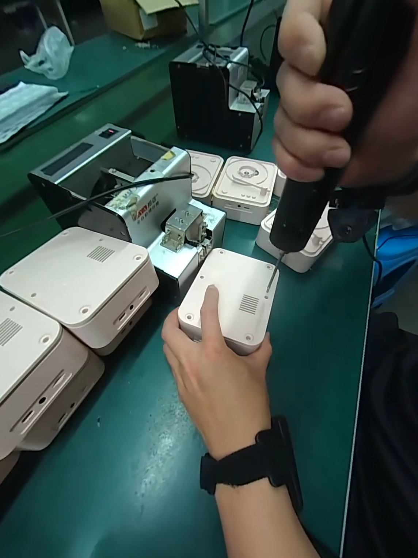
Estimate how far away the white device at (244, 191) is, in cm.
43.8
